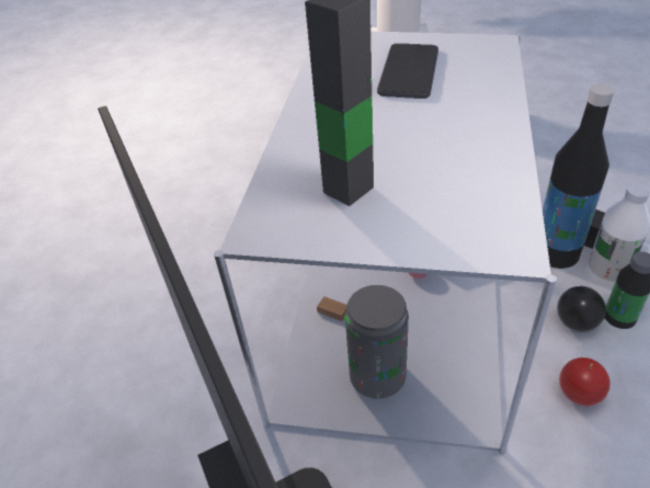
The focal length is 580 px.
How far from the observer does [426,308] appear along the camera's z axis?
879 millimetres

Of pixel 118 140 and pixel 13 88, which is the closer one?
pixel 118 140

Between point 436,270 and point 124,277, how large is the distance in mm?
641

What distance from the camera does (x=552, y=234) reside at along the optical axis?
2.913 ft

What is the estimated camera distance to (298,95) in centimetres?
75.5

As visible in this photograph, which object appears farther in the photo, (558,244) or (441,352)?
(558,244)

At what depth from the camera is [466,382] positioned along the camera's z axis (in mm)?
780

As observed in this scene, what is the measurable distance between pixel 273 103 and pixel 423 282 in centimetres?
65.9

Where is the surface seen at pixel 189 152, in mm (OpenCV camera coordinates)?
(-286, -192, 1244)

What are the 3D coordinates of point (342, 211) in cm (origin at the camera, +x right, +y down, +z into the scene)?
(1.8, -3.3, 58.1)

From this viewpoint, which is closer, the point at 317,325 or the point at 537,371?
the point at 537,371

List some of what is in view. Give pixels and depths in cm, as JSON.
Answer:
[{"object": "bottle", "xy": [577, 182], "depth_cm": 80.9}, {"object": "phone", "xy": [409, 71], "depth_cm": 76.6}, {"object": "block", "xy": [332, 308], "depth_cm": 87.5}, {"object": "ball", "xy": [581, 308], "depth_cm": 79.0}]

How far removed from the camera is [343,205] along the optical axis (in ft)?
1.93

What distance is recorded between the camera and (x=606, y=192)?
105.4 centimetres

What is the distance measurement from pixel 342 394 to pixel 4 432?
0.45m

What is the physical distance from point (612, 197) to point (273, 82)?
831 millimetres

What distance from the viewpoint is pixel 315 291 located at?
923mm

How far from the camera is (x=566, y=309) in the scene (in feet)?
2.64
